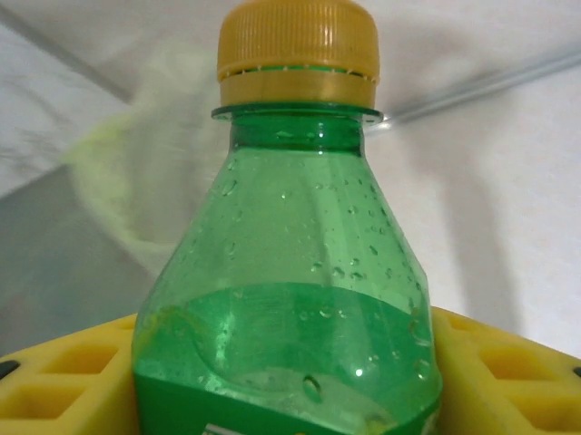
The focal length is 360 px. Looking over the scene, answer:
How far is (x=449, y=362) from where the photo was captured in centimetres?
6.6

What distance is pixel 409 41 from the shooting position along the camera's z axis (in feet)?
1.981

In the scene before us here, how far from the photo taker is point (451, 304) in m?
0.708

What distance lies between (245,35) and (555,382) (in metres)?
0.086

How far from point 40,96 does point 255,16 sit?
48.7 cm

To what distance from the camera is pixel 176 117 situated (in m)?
0.197

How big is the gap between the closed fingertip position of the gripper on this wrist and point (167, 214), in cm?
12.1

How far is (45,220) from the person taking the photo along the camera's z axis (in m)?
0.261

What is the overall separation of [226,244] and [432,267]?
2.443 feet

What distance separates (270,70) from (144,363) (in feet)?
0.200

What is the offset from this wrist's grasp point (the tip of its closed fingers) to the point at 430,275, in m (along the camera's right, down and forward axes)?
(0.293, 0.095, 0.640)

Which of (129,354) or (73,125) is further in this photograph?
(73,125)

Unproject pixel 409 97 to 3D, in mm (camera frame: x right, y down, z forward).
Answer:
(264, -260, 774)

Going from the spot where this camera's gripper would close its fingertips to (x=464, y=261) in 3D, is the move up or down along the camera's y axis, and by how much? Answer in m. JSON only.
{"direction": "down", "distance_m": 0.063}

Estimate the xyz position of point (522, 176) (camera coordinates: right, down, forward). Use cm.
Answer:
(46.8, -8.0, 70.7)

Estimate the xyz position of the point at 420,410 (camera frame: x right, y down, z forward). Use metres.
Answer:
(0.023, 0.034, 0.061)

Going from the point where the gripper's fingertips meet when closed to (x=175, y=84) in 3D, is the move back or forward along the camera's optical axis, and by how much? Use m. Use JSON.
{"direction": "forward", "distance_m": 0.109}

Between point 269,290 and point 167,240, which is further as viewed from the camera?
point 167,240

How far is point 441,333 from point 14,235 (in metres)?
0.321

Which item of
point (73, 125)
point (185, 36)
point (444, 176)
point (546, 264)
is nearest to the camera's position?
point (73, 125)

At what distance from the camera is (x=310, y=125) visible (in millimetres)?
73

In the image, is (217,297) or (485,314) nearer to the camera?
(217,297)

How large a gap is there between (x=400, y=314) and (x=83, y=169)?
240 mm

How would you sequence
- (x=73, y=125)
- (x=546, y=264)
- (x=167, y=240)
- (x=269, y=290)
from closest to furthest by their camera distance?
(x=269, y=290)
(x=167, y=240)
(x=73, y=125)
(x=546, y=264)

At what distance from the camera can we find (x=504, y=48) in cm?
65.9

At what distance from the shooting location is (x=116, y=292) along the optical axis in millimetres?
227

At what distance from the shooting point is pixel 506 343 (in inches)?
2.77
